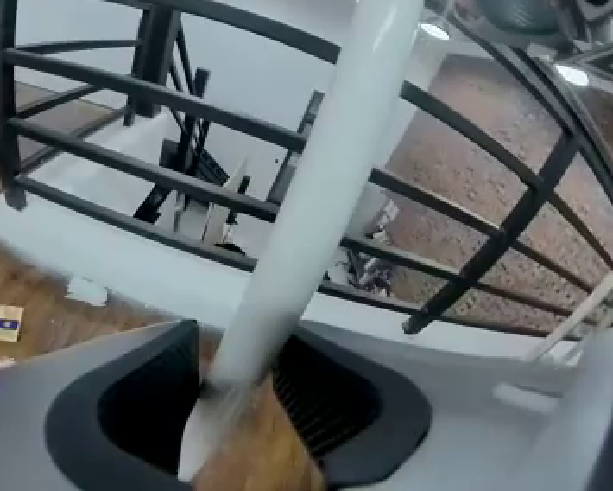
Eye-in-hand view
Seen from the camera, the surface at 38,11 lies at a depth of 0.80 m.
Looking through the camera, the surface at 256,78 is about 4.61 m away.
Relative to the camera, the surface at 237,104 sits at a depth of 4.90 m.
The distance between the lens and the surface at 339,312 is 0.91 m.
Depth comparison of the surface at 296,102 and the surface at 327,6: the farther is the surface at 296,102.
